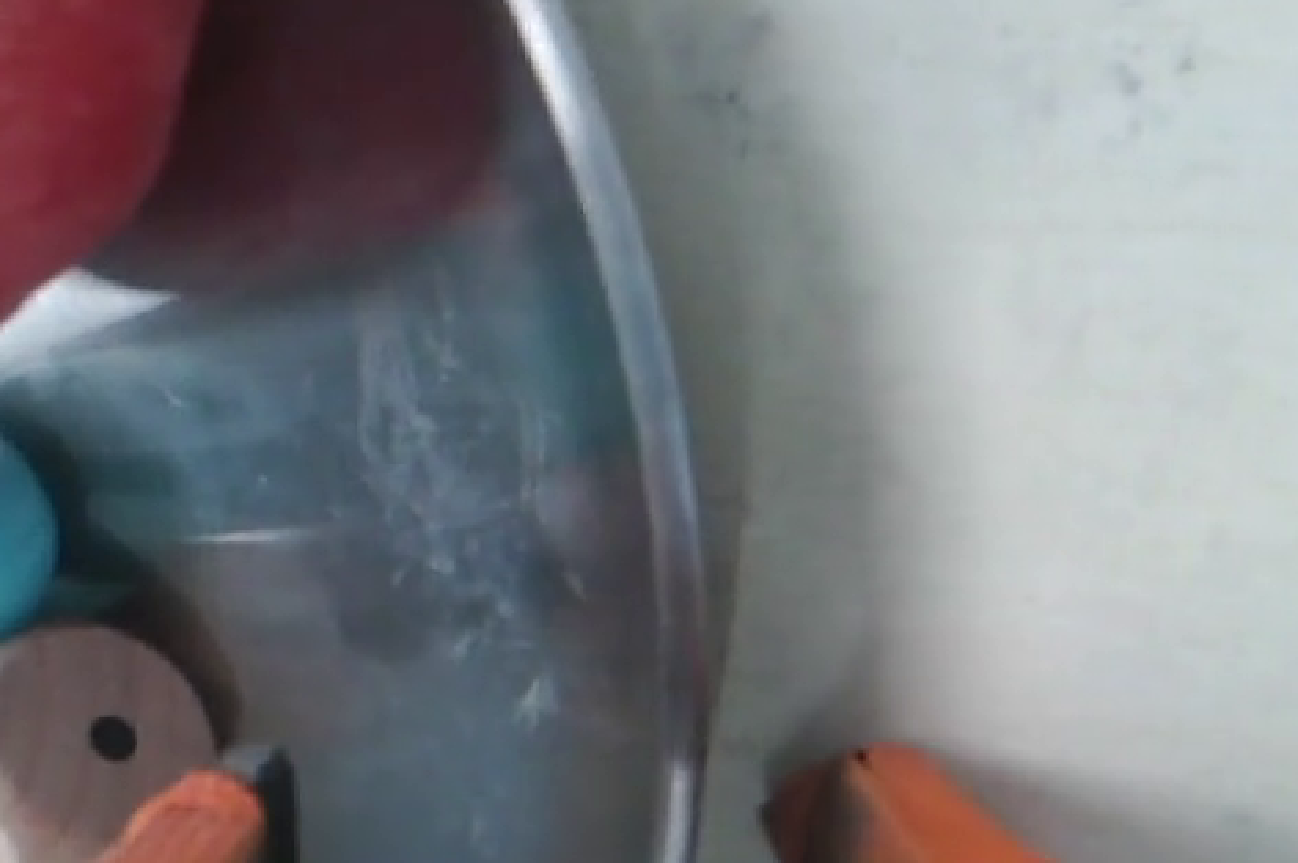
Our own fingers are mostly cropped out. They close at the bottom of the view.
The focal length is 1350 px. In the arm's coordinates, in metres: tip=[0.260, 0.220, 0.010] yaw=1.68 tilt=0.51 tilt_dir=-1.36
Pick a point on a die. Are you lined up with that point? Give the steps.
Die: at (12, 770)
Spot straight below the gripper: (610, 801)
Error right in the image ~ -0.056 m
Error up in the image ~ -0.003 m
Image right, in the arm's axes = (cos(yaw), sin(yaw)) = (cos(1.68), sin(1.68)) = (-0.109, 0.994)
Image up, in the arm's axes = (-sin(yaw), cos(yaw)) = (-0.994, -0.109)
Move = error right * image right + error up * image up = -0.056 * (-0.109, 0.994) + (-0.003) * (-0.994, -0.109) = (0.009, -0.055) m
New position = tip + move = (0.260, 0.220) + (0.009, -0.055) = (0.269, 0.165) m
Length of the move = sqrt(0.009**2 + (-0.055)**2) = 0.056 m
Lined up (within 0.02 m)? 0.056 >= 0.02, so no
